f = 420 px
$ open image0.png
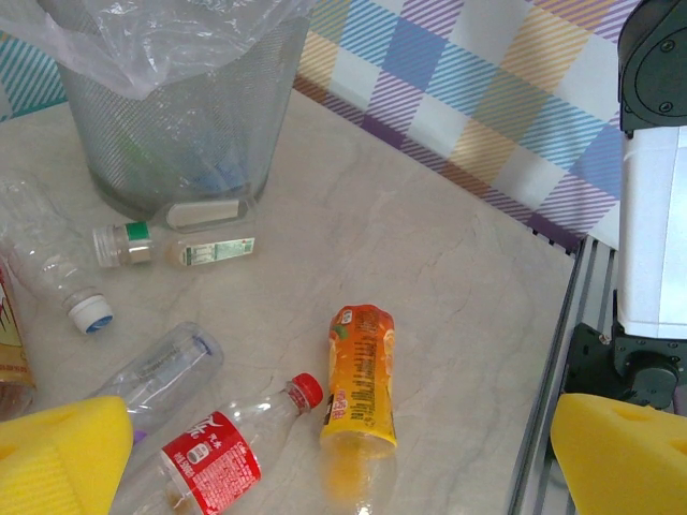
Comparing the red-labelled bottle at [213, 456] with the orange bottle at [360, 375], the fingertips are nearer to the red-labelled bottle.
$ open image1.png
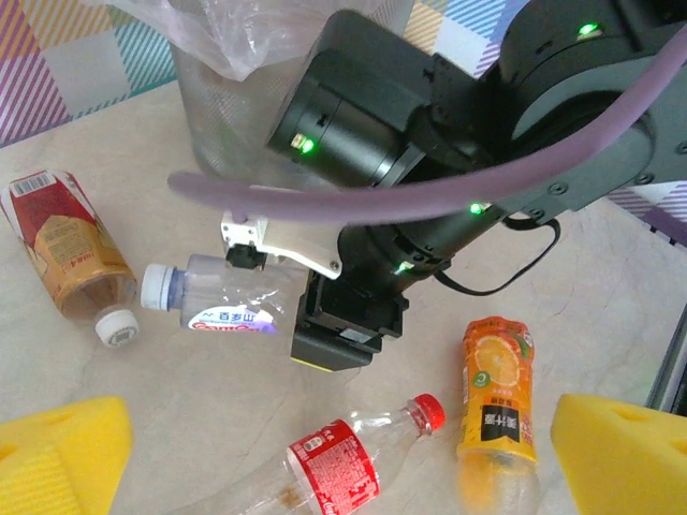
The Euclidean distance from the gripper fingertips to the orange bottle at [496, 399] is 29.6 cm.
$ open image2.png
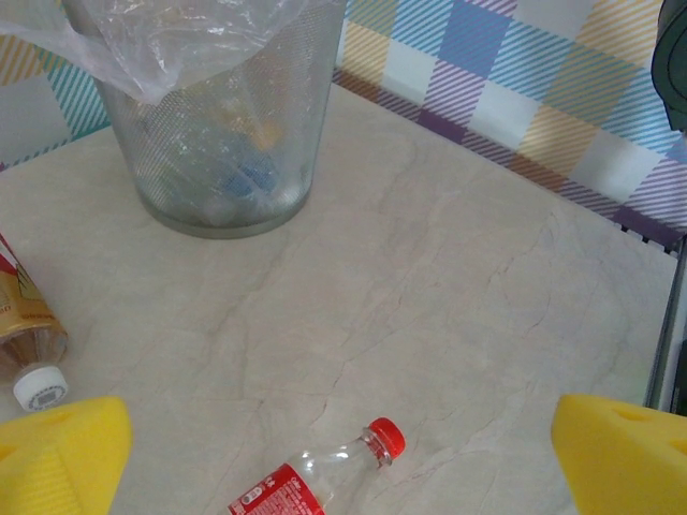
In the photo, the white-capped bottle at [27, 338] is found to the left of the gripper.
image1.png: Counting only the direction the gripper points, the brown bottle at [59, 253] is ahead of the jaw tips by 24.9 cm.
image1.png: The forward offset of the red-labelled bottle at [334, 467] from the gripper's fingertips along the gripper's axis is 13.3 cm.
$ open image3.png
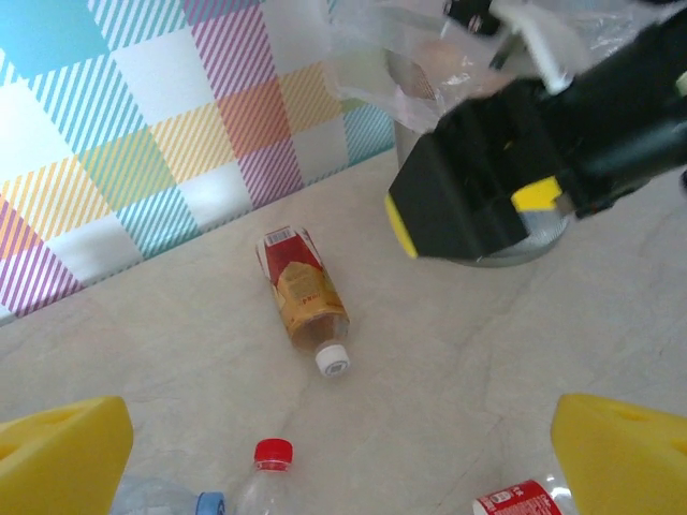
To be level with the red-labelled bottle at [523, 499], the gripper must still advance 11.9 cm.
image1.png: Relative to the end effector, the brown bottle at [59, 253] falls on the left.
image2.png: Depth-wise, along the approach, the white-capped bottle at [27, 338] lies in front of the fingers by 19.2 cm.
